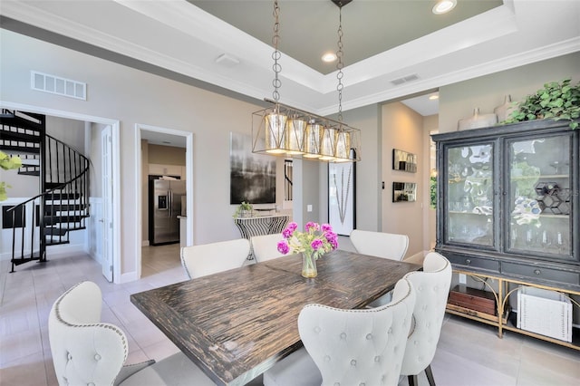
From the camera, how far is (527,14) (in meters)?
2.01

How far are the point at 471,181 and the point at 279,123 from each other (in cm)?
221

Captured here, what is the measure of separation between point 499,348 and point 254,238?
2.34m

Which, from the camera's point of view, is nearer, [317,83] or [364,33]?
[364,33]

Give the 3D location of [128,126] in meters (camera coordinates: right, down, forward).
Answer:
(-2.36, -0.97, 3.83)

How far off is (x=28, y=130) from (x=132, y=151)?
8.65 feet

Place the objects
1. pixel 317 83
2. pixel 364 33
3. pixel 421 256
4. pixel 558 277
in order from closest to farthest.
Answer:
pixel 558 277 < pixel 364 33 < pixel 317 83 < pixel 421 256

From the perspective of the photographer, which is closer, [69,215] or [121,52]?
[121,52]

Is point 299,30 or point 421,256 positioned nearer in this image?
point 299,30

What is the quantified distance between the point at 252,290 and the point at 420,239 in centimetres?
474

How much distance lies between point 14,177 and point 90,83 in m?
3.61

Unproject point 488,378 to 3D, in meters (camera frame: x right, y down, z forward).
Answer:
(1.43, 1.33, 1.89)

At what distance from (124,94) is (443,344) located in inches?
192

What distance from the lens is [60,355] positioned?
90 cm

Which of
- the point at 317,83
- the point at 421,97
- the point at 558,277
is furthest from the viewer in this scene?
the point at 421,97

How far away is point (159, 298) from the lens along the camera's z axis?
1.49m

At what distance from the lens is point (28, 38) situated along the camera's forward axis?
10.4 ft

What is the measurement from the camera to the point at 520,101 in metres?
2.52

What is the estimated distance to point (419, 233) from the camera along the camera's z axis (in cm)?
531

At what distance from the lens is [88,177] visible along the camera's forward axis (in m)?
5.97

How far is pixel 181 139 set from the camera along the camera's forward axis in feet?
20.9

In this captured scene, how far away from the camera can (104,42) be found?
2.26m

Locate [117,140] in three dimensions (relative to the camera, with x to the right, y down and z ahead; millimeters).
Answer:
(-2454, -741, 3734)
